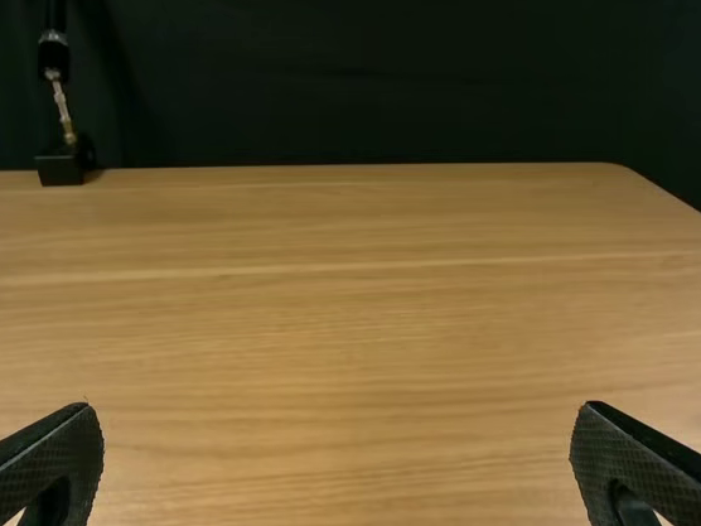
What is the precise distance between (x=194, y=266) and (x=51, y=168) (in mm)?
257

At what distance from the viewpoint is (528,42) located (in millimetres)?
653

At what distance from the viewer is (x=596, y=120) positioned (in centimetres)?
71.8

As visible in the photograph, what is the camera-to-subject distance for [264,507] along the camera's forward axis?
240 mm

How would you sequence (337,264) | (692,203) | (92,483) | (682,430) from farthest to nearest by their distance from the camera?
(692,203)
(337,264)
(682,430)
(92,483)

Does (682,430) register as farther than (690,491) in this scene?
Yes

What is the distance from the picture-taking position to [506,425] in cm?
29.1

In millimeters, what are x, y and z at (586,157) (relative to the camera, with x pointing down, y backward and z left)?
(-161, -747, -358)

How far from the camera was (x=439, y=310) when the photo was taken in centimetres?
37.9

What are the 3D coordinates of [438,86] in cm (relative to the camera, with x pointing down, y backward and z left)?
(-24.4, -67.2, -12.0)

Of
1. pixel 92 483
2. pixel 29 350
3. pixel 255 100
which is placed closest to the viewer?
pixel 92 483

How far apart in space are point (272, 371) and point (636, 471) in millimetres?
261

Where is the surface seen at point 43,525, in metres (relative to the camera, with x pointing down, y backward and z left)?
(0.044, -0.081, 0.052)

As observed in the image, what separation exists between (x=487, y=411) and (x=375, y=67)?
50.0cm

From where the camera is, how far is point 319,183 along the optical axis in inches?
22.44

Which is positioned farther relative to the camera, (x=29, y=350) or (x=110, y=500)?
(x=29, y=350)

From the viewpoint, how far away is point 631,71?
686mm

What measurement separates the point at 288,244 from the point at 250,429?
0.678 ft

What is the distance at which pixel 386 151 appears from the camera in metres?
0.713

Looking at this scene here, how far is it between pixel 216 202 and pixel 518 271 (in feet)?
1.017

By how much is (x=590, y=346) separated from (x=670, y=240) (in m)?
0.219

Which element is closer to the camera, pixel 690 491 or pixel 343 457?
pixel 690 491

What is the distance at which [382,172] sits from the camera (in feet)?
1.982
